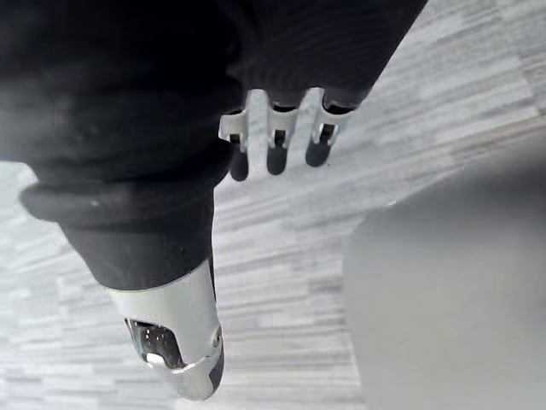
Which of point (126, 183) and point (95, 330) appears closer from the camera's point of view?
point (126, 183)

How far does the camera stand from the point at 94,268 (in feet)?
0.21

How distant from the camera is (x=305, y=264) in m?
0.50

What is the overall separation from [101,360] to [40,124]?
913 millimetres

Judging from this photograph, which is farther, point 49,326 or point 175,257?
point 49,326

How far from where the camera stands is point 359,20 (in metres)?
0.07

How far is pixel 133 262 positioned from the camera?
0.208 feet

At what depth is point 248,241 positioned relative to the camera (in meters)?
0.56

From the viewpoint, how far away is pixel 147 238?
60 mm

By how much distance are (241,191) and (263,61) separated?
1.663 feet

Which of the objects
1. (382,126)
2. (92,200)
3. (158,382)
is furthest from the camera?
(158,382)

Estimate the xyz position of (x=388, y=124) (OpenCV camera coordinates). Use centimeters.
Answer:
(22.3, -16.5, 46.9)

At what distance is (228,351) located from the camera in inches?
22.07

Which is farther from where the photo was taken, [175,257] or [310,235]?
[310,235]

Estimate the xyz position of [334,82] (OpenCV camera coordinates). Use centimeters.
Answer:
(2.6, -5.0, 9.7)

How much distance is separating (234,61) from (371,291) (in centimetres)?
45.0

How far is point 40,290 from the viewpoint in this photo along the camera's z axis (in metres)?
0.88

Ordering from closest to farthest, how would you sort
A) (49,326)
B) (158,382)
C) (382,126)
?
(382,126), (158,382), (49,326)

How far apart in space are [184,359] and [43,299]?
3.632 ft

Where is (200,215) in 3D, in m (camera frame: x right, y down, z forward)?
(-0.017, 0.000, 0.068)

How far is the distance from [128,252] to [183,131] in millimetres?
32

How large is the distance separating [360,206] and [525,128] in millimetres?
266

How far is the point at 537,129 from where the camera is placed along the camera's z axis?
0.38 m
